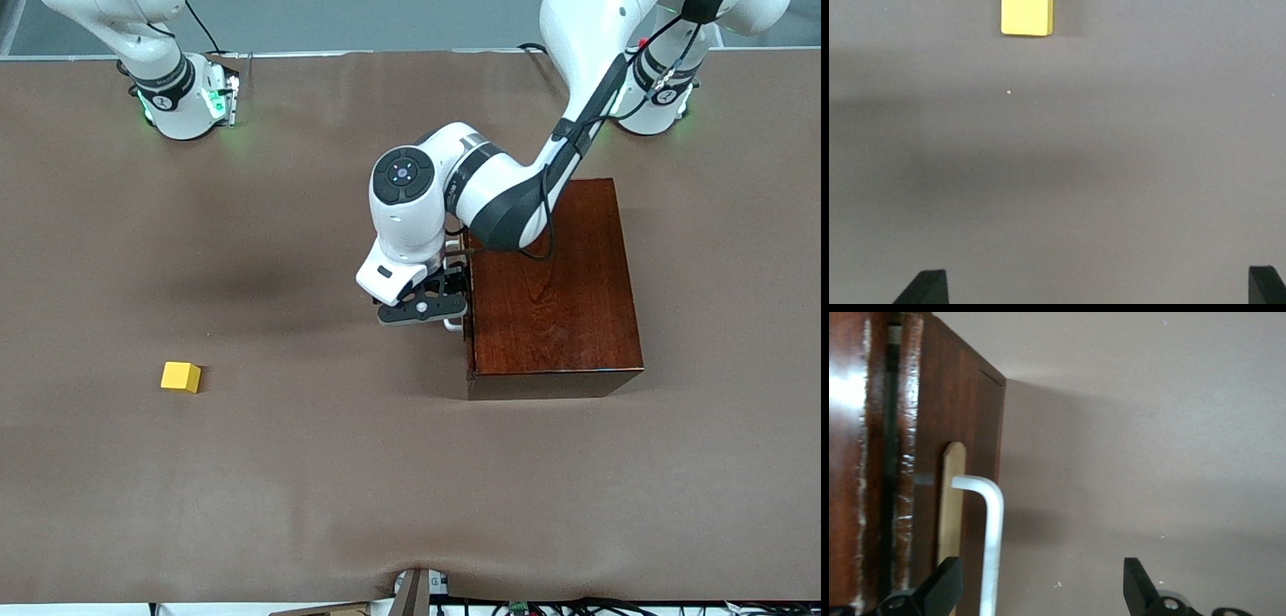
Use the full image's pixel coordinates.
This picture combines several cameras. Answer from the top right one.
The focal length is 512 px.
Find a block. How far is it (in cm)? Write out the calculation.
Location: (1026, 11)
Opposite edges: (1000, 11), (1053, 11)
Size in pixels = 1053 - 1000 = 53 px
True size ≈ 5.6 cm
Depth = focal length * true size / size in pixels = 512 * 5.6 / 53 = 54.1 cm
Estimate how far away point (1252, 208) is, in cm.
61.7
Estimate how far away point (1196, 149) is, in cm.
60.7
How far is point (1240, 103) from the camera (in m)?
0.60
